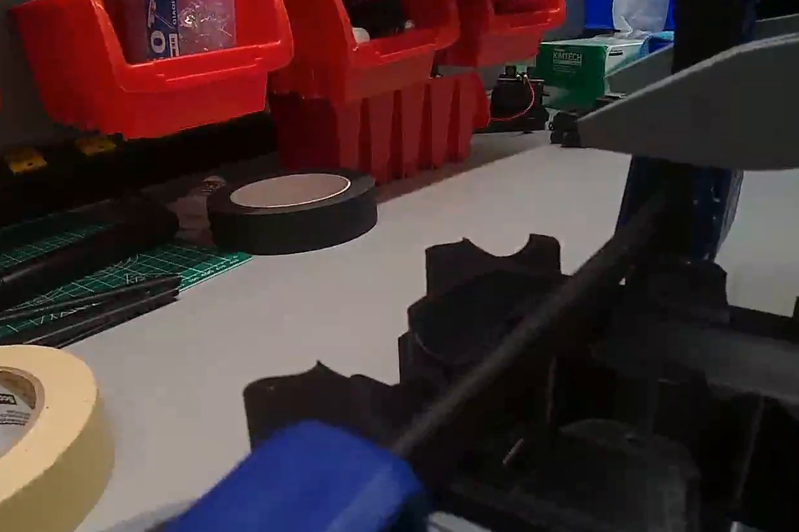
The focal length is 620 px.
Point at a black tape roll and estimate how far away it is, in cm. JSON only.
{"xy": [289, 213], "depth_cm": 35.7}
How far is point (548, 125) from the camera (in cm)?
63.2
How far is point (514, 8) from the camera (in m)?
0.440
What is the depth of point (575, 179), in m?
0.447
